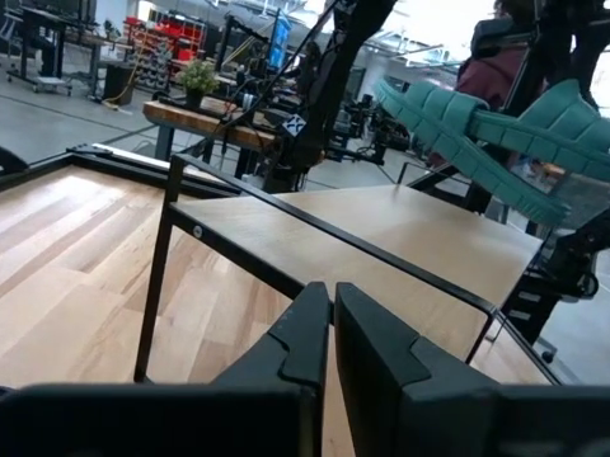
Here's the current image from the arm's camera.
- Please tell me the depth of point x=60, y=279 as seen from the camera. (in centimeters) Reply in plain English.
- Point x=60, y=279 sits 41.4 centimeters from the camera.
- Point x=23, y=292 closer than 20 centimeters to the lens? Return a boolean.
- False
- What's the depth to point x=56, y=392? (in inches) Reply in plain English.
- The depth of point x=56, y=392 is 1.3 inches.
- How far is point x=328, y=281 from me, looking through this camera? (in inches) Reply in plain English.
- The estimated depth of point x=328, y=281 from the camera is 9.1 inches.
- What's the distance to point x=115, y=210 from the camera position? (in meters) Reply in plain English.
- Along the camera's viewing axis, point x=115, y=210 is 0.610 meters out.
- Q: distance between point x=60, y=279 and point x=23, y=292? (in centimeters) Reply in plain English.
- Measured in 3D, the distance from point x=60, y=279 to point x=23, y=292 is 3.7 centimeters.
